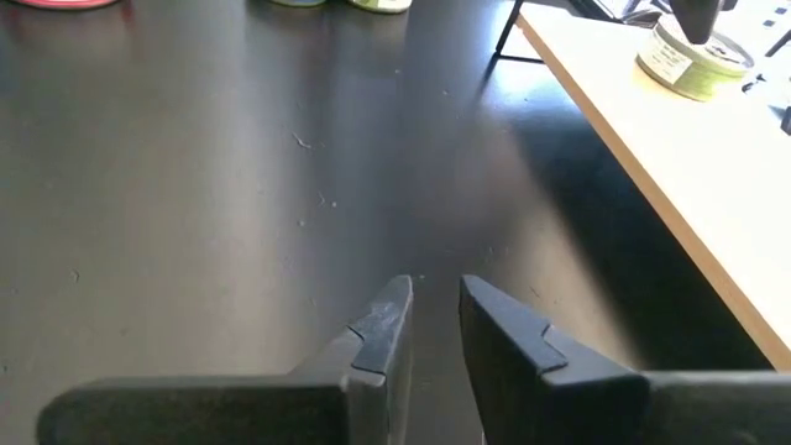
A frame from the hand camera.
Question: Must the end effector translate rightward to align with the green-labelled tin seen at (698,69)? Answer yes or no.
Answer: Yes.

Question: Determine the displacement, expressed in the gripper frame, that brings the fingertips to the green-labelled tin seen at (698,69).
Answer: Right 8.9 inches, up 2.3 inches and forward 9.8 inches.

